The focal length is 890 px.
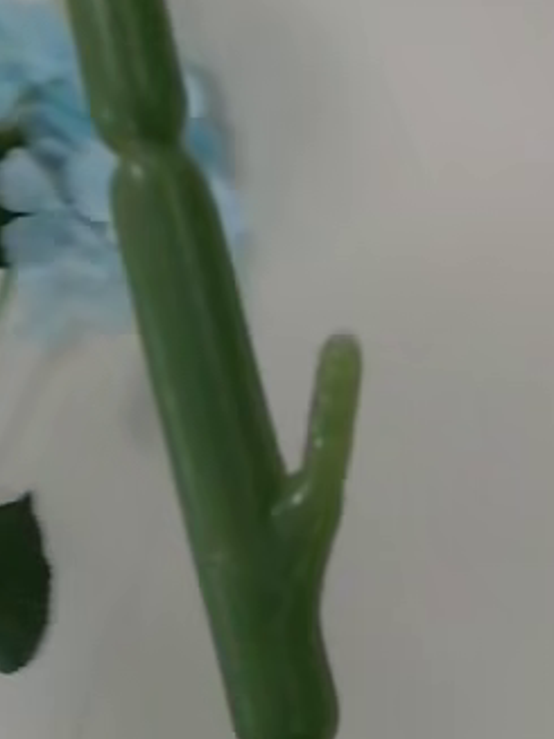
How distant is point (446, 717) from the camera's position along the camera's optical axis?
0.307 metres

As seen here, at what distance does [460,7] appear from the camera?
13.47 inches

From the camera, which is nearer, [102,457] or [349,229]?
[349,229]

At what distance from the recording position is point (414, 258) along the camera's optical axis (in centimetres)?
34.1

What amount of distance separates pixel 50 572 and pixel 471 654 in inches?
9.52

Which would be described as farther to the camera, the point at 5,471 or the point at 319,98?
the point at 5,471

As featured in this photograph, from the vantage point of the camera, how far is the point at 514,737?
0.290m

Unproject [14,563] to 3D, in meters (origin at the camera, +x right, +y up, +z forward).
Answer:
(-0.136, -0.102, 0.462)

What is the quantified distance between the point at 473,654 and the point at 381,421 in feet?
0.309

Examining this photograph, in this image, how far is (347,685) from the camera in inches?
13.24

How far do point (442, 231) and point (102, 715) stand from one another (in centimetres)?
27.9

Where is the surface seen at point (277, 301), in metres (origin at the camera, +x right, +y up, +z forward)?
(0.000, 0.028, 0.382)

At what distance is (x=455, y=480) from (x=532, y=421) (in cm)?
3.6

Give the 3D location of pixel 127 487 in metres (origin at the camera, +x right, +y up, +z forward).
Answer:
(-0.071, -0.057, 0.429)

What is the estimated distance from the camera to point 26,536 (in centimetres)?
46.7

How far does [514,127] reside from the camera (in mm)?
322

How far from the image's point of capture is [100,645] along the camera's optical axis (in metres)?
0.430

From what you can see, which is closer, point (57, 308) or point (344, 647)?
point (344, 647)

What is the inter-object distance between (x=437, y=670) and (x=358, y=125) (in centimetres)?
21.4

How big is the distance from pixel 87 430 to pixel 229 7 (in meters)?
0.208

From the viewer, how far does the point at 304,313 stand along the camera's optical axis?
37.2 cm
